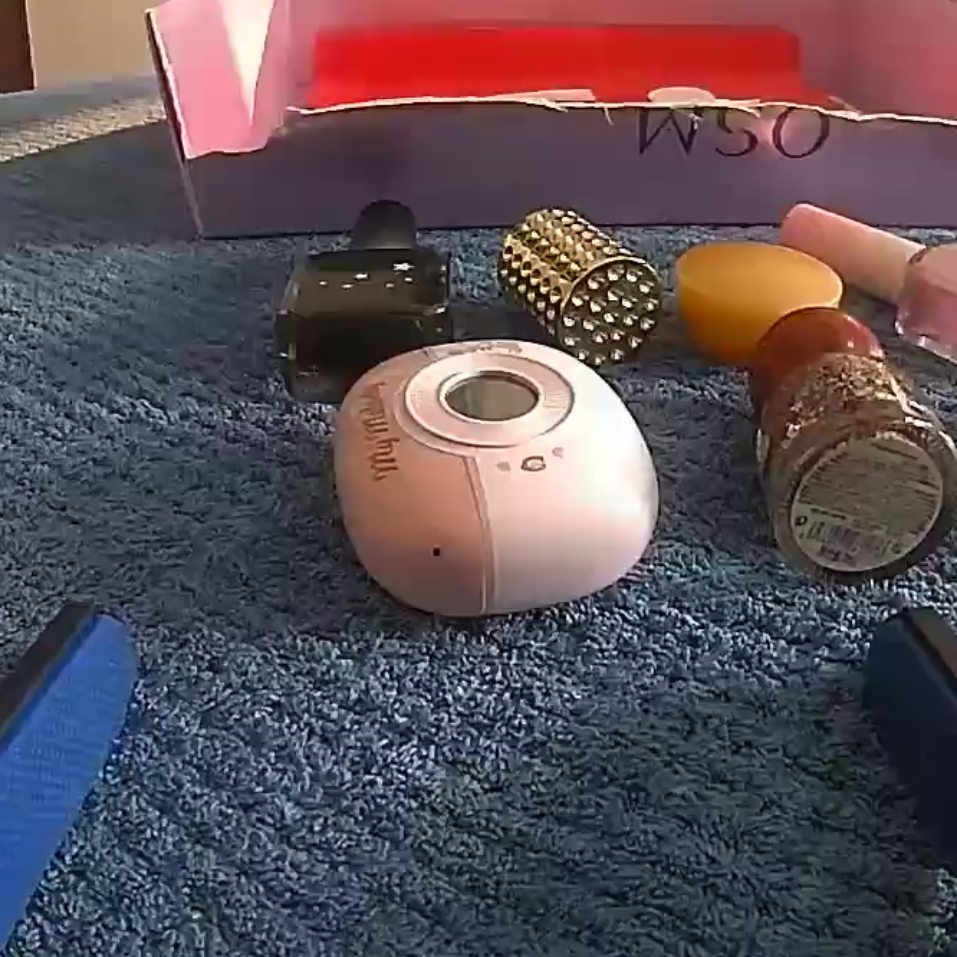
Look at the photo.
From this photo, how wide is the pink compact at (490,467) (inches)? For the pink compact at (490,467), the width is 1.7 in.
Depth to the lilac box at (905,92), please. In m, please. The distance between the lens and the lilac box at (905,92) is 0.397 m.
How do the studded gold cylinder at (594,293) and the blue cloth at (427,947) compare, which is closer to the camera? In the depth comparison of the studded gold cylinder at (594,293) and the blue cloth at (427,947), the closer one is the blue cloth.
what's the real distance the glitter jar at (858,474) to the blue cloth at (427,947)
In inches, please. Taking depth into account, the glitter jar at (858,474) and the blue cloth at (427,947) are 3.4 in apart.
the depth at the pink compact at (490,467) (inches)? The pink compact at (490,467) lies at roughly 4.6 in from the camera.
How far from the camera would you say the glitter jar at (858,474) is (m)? The glitter jar at (858,474) lies at roughly 0.121 m from the camera.
